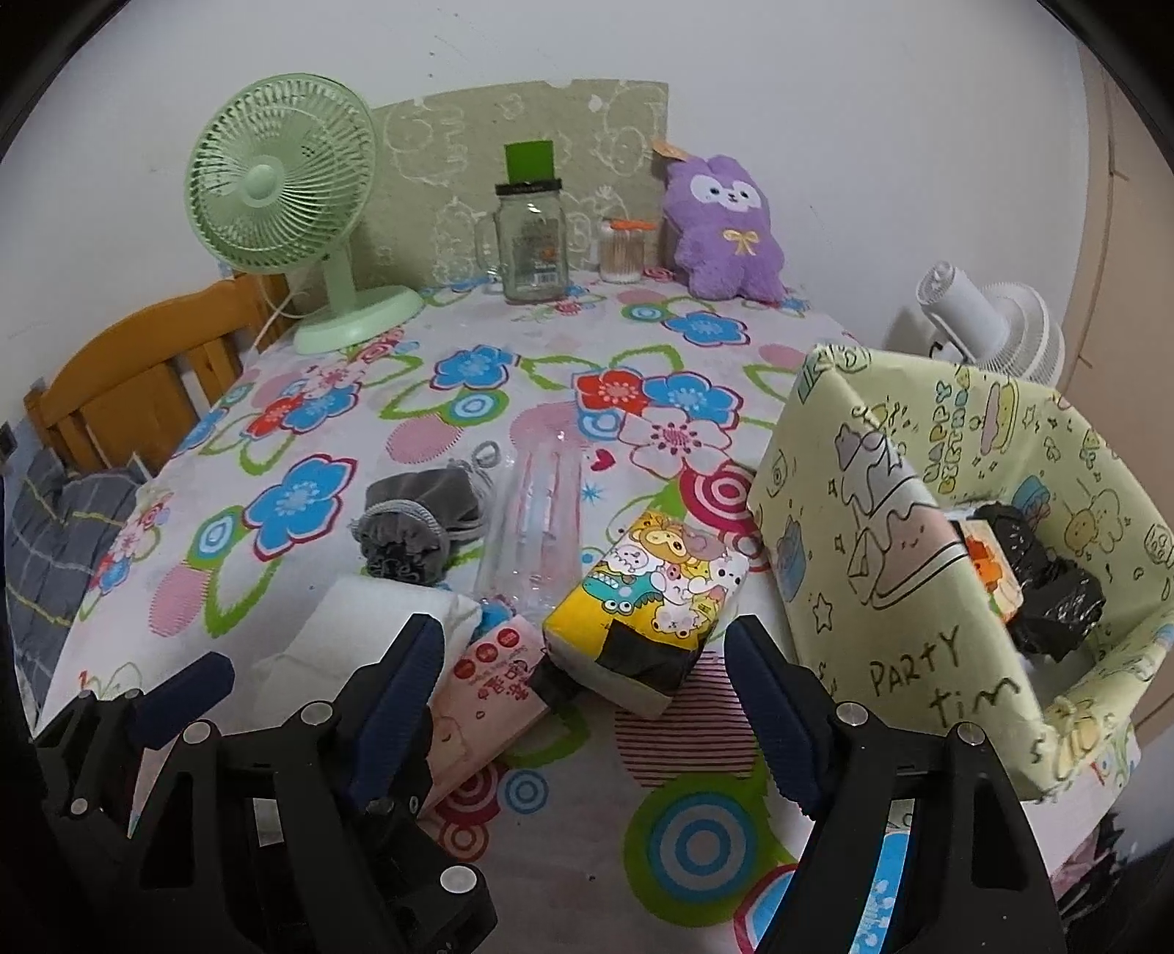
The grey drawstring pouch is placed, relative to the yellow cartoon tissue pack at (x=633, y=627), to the left in this shot.
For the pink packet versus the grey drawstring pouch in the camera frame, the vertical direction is down.
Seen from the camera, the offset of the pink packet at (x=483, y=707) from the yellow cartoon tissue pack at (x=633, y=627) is 5.2 cm to the left, 2.9 cm down and 0.4 cm back.
